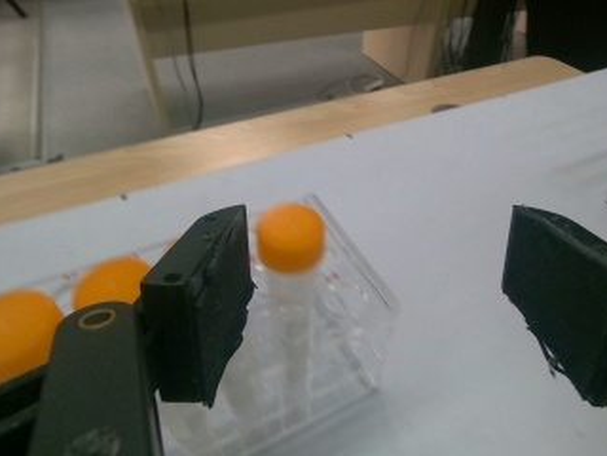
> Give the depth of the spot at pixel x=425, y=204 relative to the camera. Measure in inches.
12.4 in.
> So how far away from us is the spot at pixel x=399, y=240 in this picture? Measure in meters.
0.287 m.
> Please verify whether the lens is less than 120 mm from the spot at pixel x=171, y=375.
Yes.
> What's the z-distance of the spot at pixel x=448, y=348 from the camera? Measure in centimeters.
22.6 cm.
